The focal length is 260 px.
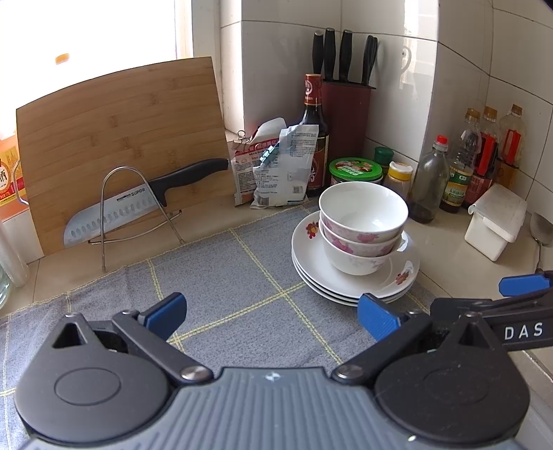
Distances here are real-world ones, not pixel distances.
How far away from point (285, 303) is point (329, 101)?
37.8 centimetres

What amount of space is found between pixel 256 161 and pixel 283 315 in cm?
26.3

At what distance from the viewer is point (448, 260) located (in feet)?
1.19

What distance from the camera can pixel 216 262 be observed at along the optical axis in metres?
0.32

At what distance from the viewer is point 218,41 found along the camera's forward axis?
1.452 ft

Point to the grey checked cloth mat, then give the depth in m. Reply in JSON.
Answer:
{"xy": [219, 278], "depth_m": 0.293}

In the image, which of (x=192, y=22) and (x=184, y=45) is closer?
(x=192, y=22)

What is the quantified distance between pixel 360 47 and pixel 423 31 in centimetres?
16.1

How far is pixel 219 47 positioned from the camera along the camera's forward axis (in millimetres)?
449

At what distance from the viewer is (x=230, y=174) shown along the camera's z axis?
37.8cm

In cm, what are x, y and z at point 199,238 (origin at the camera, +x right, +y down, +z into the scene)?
(-10.7, 1.8, 35.5)

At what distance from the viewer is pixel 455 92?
1.345 ft

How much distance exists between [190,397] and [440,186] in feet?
1.60

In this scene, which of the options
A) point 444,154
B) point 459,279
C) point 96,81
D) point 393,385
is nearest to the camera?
point 393,385

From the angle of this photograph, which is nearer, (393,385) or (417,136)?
(393,385)

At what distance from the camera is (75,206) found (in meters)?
0.27

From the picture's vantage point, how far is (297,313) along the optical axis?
253mm

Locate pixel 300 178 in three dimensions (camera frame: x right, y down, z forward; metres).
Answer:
(0.038, -0.076, 0.423)
